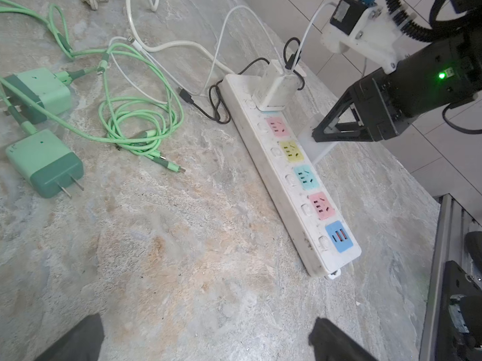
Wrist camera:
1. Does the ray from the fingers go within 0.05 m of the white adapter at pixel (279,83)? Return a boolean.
False
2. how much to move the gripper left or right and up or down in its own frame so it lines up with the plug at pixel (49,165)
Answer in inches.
left 5.3; up 0.9
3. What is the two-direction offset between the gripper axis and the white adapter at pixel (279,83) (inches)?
right 4.1; up 3.1
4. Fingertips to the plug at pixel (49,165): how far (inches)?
7.4
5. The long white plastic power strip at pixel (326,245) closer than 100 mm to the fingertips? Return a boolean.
False
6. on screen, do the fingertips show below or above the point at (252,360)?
Above
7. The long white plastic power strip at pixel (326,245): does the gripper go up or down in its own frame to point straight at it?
down
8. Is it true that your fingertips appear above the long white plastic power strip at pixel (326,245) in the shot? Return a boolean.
False
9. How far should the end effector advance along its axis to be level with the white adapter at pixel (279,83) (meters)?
0.280
